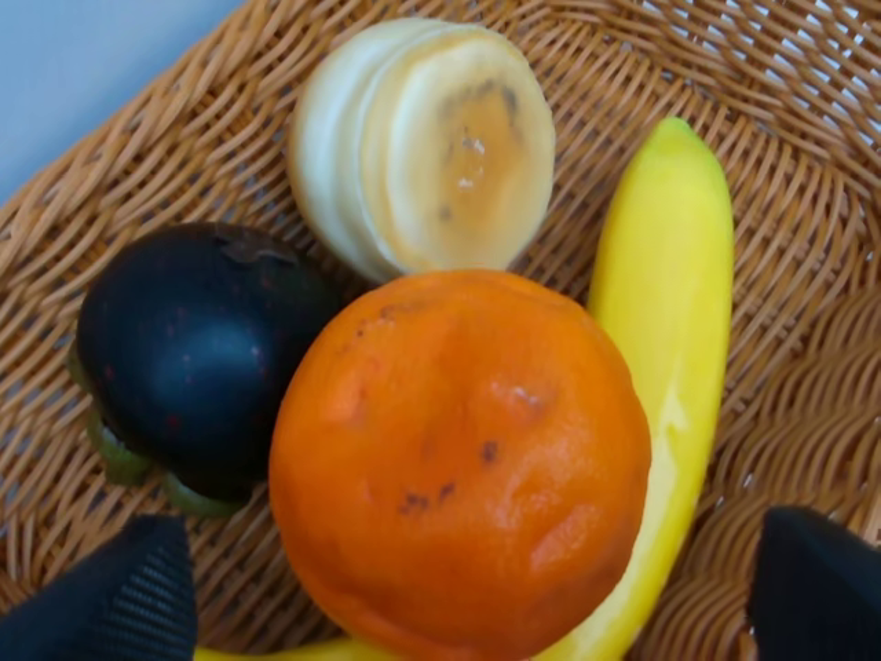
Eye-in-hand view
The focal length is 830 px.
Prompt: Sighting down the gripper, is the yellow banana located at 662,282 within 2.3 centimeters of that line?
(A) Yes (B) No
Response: (B) No

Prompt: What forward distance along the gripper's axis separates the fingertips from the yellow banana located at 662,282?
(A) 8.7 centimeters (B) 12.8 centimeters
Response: (A) 8.7 centimeters

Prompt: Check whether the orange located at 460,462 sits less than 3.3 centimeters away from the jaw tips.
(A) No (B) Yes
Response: (B) Yes

